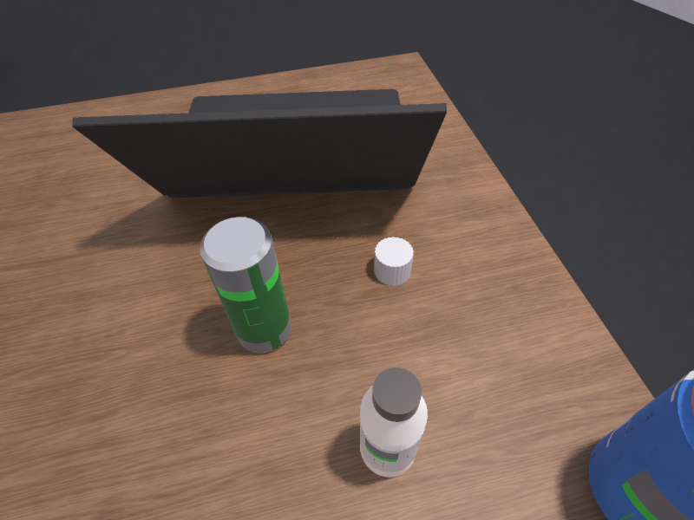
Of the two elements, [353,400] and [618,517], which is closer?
[618,517]

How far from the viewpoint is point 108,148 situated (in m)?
0.41

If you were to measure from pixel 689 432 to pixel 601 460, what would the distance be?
105mm

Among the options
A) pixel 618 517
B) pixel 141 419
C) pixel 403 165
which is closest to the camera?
pixel 618 517

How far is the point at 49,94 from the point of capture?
1.87m

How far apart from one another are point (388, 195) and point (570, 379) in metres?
0.28

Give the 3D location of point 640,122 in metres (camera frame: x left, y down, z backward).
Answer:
(-1.063, -0.498, -1.658)

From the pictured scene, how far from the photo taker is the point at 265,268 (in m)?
0.34

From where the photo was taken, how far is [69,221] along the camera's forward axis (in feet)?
1.77

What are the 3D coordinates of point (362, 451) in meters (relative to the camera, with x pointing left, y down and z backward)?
(-0.012, 0.149, -0.355)

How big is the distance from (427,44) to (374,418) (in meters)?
2.08

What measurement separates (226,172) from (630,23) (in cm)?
240.3

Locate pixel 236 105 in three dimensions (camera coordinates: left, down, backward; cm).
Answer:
(15.9, -22.3, -65.9)

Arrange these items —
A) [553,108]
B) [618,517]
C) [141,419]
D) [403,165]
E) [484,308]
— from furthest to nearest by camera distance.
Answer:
[553,108], [403,165], [484,308], [141,419], [618,517]

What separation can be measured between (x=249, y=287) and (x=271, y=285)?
0.070 feet

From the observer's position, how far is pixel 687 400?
25.3cm

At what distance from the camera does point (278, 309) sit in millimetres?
388

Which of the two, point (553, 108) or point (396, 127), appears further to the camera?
point (553, 108)

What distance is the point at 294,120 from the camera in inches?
14.68

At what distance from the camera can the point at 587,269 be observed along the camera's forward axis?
1257 mm

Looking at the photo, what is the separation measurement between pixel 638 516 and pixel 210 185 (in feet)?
1.59

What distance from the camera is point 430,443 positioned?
1.225ft
